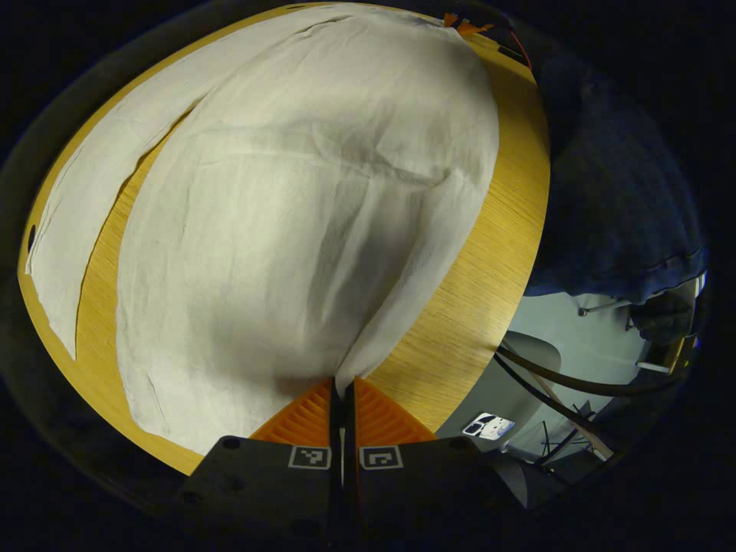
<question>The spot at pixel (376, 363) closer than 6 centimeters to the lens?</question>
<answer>No.</answer>
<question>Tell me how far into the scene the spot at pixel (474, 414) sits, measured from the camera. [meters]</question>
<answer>0.397 meters.</answer>
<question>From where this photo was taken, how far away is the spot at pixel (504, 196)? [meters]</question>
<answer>0.147 meters.</answer>
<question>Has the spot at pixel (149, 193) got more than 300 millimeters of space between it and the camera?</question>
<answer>No.</answer>
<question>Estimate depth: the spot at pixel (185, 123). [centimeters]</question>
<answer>11.9 centimeters.</answer>
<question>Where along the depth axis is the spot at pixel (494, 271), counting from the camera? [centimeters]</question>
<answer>14.5 centimeters.</answer>
